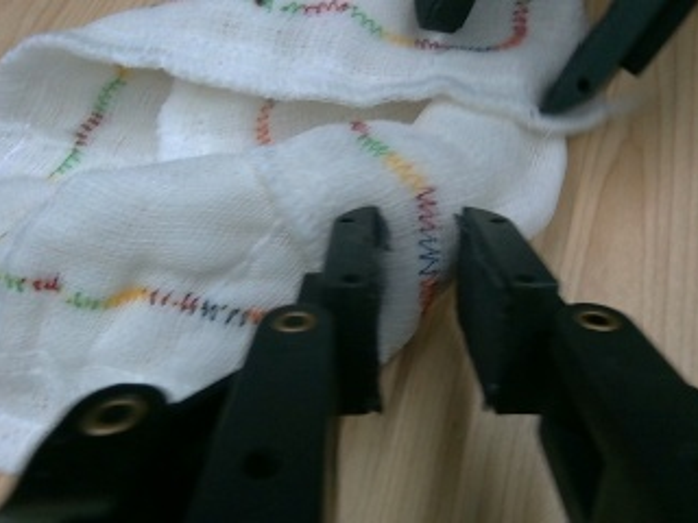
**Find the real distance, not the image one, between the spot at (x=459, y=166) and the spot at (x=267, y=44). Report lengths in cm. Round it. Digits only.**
6

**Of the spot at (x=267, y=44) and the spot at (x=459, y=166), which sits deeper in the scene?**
spot at (x=267, y=44)

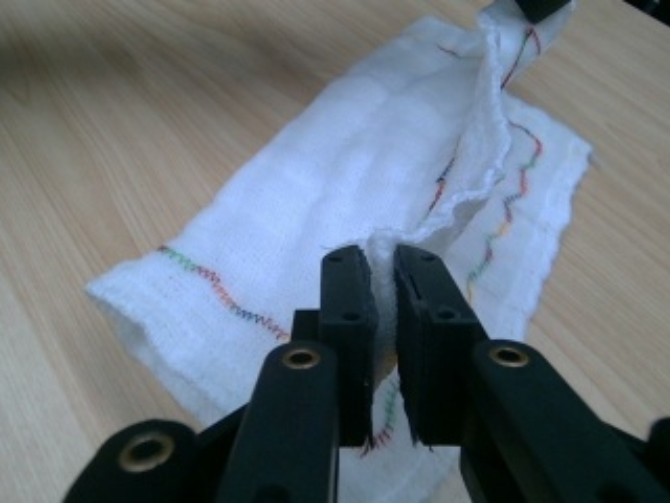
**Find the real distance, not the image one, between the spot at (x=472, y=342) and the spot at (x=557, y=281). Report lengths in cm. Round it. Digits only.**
16

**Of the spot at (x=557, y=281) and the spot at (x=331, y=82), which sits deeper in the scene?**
spot at (x=331, y=82)

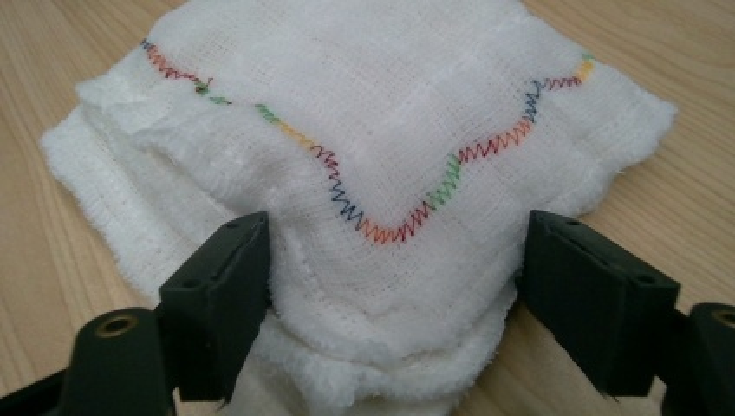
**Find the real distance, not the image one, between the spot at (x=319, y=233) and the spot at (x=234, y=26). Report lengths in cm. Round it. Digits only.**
7

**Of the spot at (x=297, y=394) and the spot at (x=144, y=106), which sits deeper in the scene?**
spot at (x=144, y=106)

